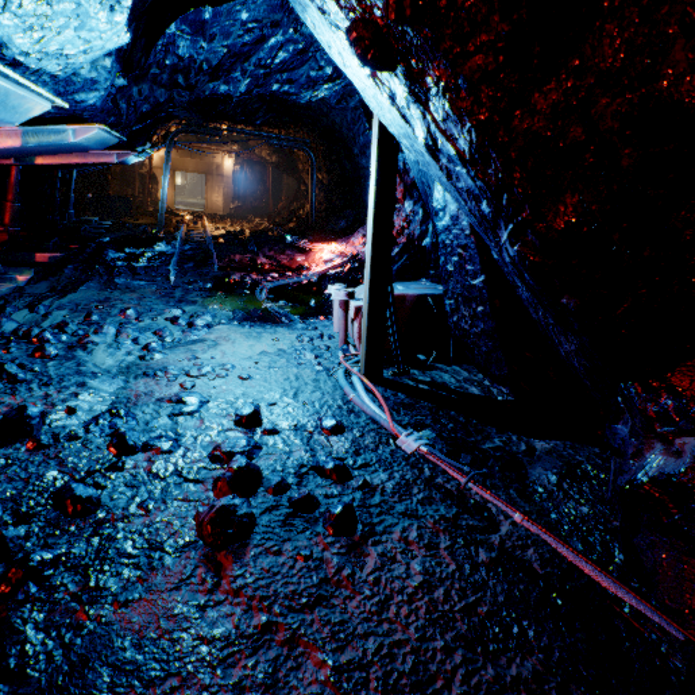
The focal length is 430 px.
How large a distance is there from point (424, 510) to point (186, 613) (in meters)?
1.39

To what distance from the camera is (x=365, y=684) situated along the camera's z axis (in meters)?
1.68

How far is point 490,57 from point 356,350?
383 centimetres

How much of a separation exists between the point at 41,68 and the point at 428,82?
105 inches

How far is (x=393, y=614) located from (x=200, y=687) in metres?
0.82

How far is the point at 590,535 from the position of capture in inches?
103

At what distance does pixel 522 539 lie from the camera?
100.0 inches

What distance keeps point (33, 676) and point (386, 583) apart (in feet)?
4.63

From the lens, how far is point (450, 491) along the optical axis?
285cm

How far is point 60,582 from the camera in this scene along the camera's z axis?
184cm

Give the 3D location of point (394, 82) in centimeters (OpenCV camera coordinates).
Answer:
(20, -114, 180)

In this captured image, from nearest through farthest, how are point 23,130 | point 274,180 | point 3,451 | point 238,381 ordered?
point 3,451 < point 238,381 < point 23,130 < point 274,180

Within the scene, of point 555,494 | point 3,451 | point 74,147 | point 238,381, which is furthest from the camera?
point 74,147

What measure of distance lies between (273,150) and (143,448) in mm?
20155

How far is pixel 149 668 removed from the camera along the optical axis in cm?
159

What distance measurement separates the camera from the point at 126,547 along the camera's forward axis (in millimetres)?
2062

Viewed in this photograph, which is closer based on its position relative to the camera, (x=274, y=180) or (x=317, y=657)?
(x=317, y=657)

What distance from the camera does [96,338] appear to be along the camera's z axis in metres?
4.40

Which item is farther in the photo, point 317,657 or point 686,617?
point 686,617

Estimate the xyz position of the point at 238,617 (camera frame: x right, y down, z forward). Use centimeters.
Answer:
(-46, 111, 183)

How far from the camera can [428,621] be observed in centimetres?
198

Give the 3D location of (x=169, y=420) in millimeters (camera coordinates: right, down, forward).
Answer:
(-1318, 531, 3145)
